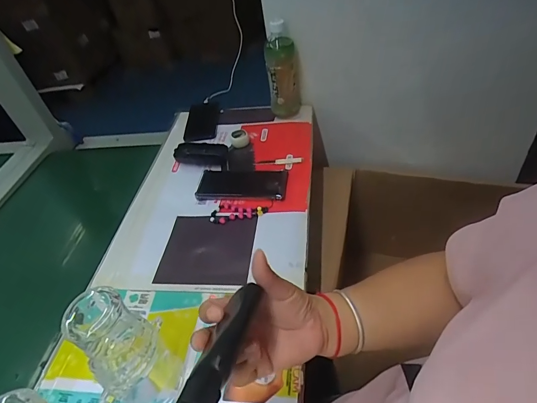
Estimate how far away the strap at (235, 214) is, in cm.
62.5
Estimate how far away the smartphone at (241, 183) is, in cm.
67.7
